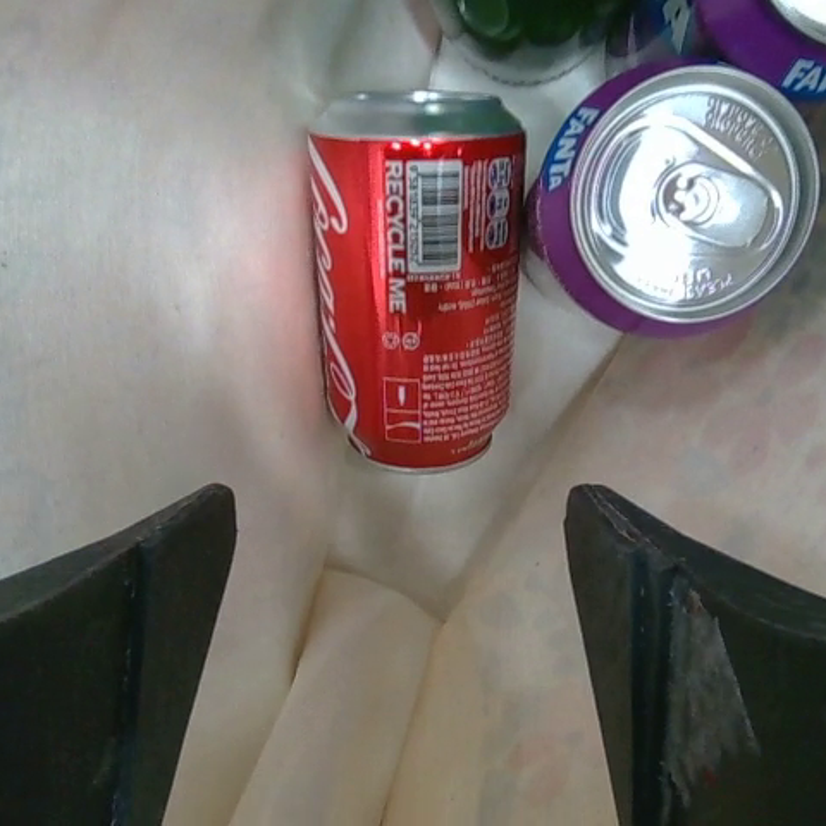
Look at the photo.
Distance of the purple Fanta can at pixel [675, 193] from the gripper fingertips, in meters? No need to be exact. Use a full sentence. -> The Euclidean distance from the gripper fingertips to the purple Fanta can at pixel [675, 193] is 0.09 m.
